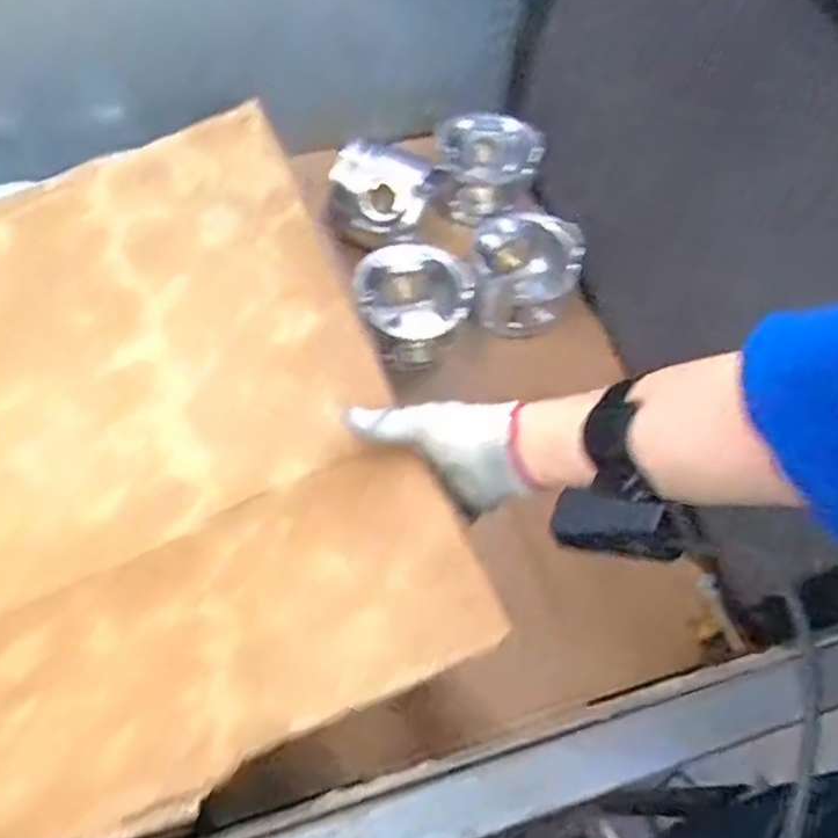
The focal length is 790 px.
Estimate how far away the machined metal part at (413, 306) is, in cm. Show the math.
Edge pixels: (413, 242), (413, 371)
Physical span: about 13.7 cm
Span in the image = 371 - 242 = 129 px
Depth = focal length * physical span / span in the image = 790 * 13.7 / 129 = 83.9 cm
